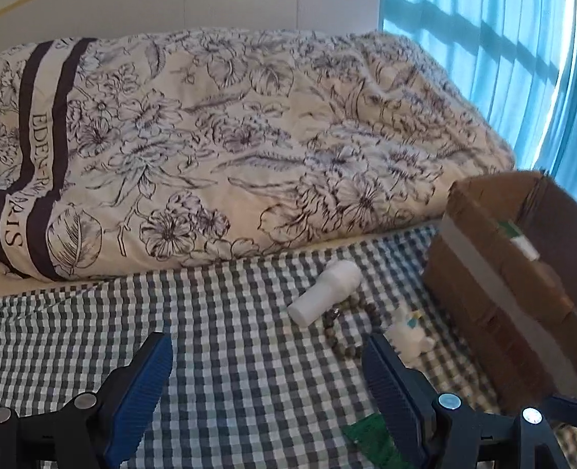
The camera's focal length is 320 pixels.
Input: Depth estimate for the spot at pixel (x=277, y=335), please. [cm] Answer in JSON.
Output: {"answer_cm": 34.2}
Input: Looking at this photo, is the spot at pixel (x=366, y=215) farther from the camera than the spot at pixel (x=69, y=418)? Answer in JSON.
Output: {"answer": true}
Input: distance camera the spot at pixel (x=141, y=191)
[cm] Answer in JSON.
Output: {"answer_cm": 42.3}
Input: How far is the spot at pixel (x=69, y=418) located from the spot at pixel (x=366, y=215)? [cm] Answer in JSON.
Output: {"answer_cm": 42.9}
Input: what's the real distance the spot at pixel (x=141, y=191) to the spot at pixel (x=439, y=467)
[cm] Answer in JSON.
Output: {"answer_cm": 46.3}
